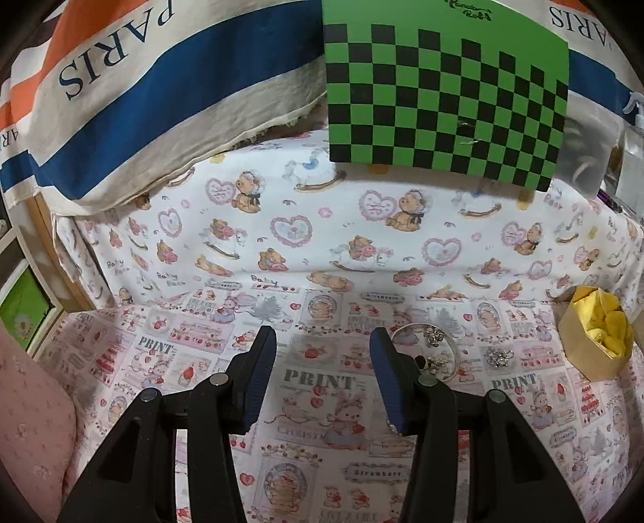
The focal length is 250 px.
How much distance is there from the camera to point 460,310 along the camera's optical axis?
0.22m

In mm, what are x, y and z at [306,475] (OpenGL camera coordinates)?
(-9, -134, -118)

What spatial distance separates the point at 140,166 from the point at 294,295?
200 mm

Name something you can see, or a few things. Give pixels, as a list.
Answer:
- pink cushion (31, 422)
- thin bangle (426, 350)

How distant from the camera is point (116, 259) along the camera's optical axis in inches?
11.26

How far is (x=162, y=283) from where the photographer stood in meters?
0.28

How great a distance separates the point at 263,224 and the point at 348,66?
0.15 metres

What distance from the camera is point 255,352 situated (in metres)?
0.09

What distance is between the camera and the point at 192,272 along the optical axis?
10.54 inches

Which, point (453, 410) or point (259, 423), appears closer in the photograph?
point (453, 410)

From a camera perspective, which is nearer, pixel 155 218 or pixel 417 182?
pixel 417 182

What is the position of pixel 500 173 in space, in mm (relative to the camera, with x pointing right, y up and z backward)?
(124, 66, -129)

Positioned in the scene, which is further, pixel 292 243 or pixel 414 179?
pixel 292 243

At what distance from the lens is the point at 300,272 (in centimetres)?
24.5

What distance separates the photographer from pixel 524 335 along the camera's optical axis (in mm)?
185

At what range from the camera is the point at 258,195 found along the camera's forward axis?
194 millimetres

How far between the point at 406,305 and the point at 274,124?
0.21 m

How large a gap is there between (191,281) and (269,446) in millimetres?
219
